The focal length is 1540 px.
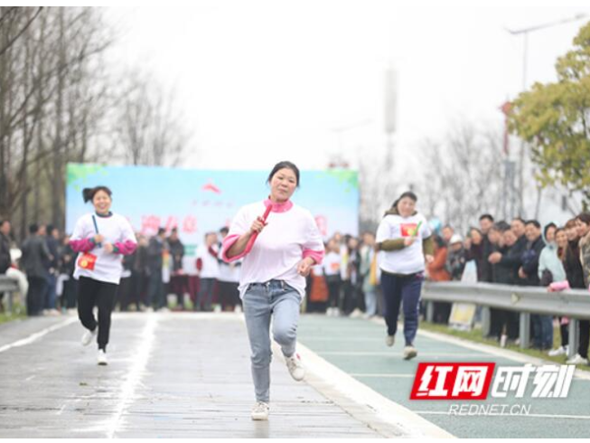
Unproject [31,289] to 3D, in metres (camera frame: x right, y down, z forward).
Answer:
(-5.30, 1.37, 30.89)

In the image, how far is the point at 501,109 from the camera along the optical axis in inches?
1762

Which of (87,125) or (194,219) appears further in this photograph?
(87,125)

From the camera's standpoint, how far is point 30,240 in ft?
103

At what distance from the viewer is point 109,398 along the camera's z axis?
40.7ft

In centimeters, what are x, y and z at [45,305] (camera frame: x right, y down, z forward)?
(-529, 177, 3262)

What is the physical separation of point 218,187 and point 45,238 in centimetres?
728

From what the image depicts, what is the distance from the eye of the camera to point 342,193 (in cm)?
3906

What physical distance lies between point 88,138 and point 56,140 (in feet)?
18.0

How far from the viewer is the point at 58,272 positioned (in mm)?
32968

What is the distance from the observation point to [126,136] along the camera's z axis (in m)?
63.3

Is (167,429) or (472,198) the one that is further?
(472,198)

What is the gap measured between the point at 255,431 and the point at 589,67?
25840 mm

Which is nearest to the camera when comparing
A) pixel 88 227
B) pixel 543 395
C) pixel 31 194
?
pixel 543 395

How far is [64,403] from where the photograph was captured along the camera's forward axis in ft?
39.0

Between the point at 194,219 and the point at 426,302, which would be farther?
the point at 194,219

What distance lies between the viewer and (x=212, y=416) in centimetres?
1109

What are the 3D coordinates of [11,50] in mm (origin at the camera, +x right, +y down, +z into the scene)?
(-6619, -3994, 35909)

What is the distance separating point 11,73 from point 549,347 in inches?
766

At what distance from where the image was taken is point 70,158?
52814 millimetres

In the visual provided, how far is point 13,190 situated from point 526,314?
2624cm

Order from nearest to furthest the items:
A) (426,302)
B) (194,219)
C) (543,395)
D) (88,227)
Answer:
1. (543,395)
2. (88,227)
3. (426,302)
4. (194,219)

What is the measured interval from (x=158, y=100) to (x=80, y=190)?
2816 centimetres
